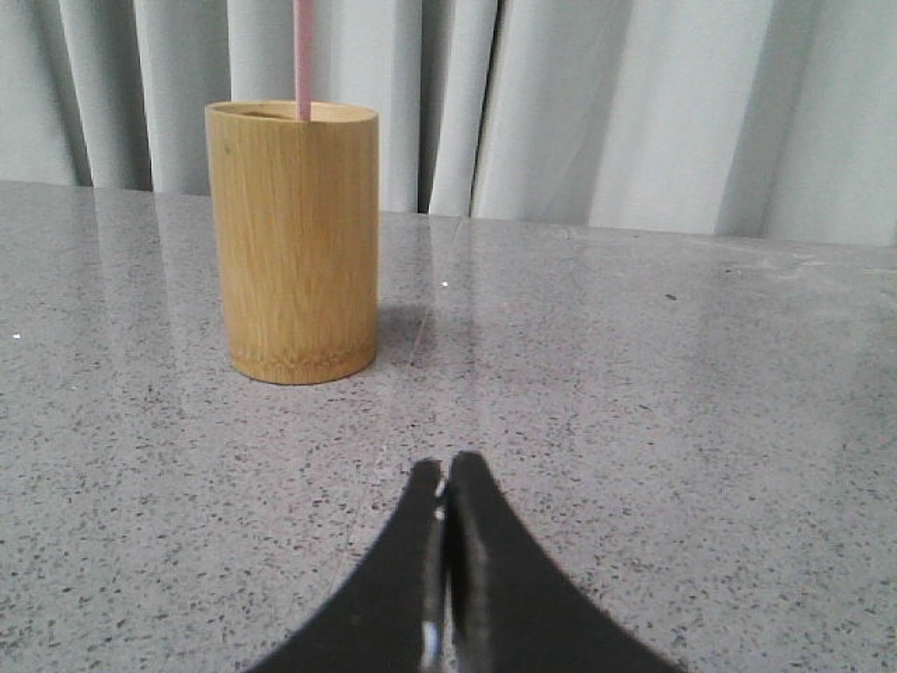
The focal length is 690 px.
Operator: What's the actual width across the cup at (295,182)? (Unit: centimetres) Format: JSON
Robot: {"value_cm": 7.6}
